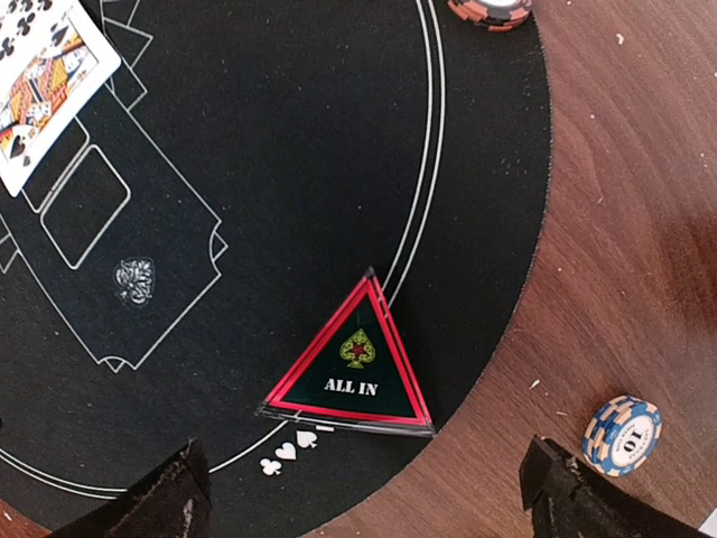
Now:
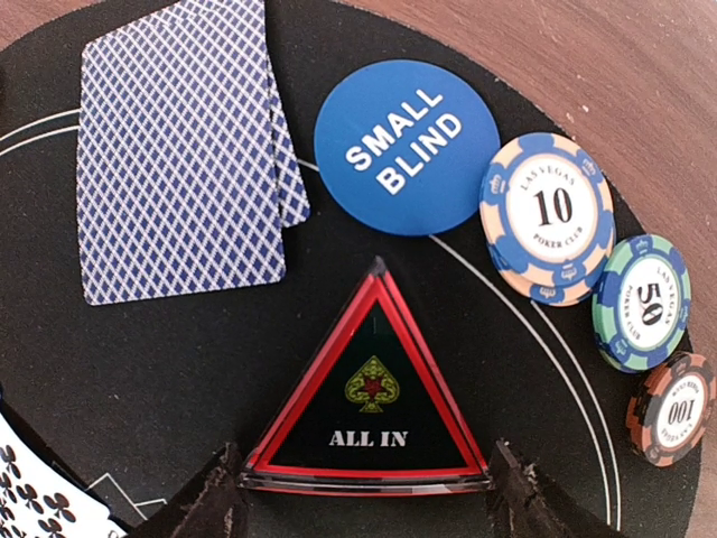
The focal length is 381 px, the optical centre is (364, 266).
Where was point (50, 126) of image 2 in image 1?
out of view
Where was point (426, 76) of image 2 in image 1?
out of view
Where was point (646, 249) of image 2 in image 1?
out of view
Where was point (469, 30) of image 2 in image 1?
out of view
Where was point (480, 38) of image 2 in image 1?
out of view
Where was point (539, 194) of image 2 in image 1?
out of view
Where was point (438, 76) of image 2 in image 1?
out of view
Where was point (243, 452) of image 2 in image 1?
on the gripper
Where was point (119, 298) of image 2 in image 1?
out of view
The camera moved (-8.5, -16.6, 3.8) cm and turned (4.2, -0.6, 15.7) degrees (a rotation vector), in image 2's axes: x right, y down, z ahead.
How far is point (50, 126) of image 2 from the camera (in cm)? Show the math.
Match in image 1: out of view, so can't triangulate
Depth by eye ≈ 9.1 cm
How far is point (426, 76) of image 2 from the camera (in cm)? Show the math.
Match in image 1: out of view, so can't triangulate
Depth by eye ≈ 9.2 cm
